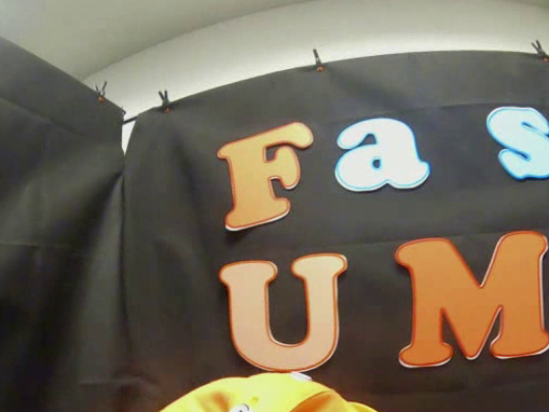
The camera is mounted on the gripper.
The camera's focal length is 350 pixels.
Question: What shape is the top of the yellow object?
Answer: Rounded, like a dome

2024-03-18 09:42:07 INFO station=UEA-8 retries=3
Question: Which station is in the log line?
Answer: UEA-8

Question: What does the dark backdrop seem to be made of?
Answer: Black fabric or similar sheeting

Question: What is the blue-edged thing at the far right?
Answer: A cut-out letter S

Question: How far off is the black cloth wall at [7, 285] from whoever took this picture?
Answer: 59.1 cm

